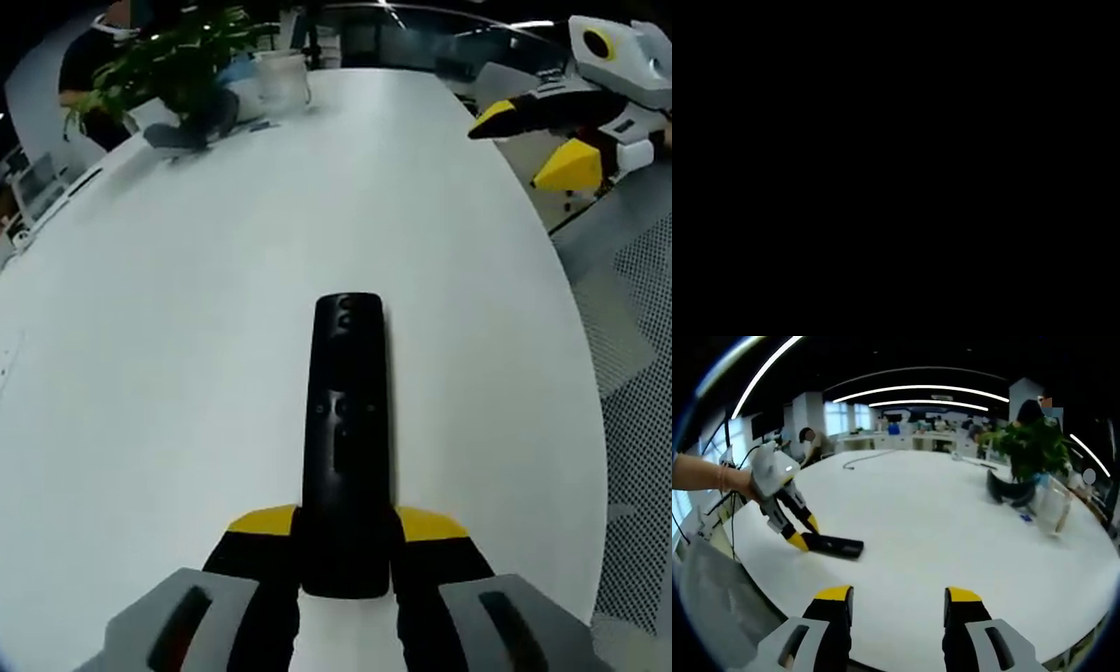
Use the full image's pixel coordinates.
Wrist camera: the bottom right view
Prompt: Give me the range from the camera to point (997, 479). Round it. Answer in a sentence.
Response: The depth at point (997, 479) is 39 cm.

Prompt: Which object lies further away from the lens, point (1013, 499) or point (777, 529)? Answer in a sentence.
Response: Of point (1013, 499) and point (777, 529), the more distant from the viewpoint is point (1013, 499).

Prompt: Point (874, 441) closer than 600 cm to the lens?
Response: yes

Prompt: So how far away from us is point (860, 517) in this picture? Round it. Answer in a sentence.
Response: The depth of point (860, 517) is 34 cm.

